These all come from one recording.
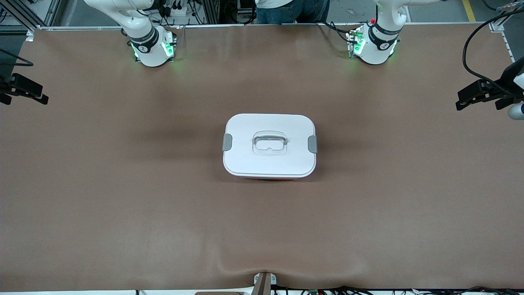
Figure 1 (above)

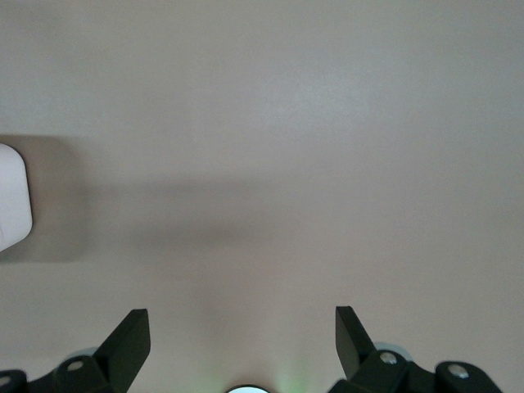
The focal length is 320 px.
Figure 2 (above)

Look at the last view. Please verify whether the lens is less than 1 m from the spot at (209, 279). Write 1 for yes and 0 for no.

1

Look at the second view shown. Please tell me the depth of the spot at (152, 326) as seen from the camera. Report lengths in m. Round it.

0.69 m

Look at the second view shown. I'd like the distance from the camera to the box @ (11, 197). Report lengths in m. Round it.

0.55 m

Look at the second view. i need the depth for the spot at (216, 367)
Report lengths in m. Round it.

0.71 m

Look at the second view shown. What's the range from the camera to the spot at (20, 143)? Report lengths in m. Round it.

0.61 m

